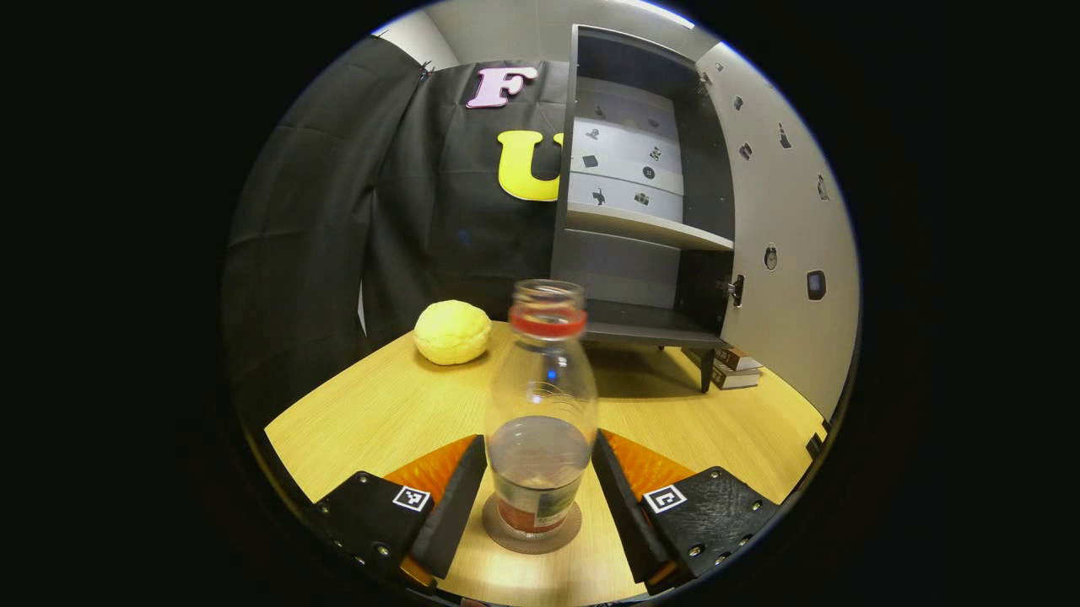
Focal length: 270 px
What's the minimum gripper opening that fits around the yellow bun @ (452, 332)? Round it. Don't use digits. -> fifteen centimetres
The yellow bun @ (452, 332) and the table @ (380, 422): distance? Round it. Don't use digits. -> twenty-three centimetres
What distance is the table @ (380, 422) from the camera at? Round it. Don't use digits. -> twenty-nine centimetres
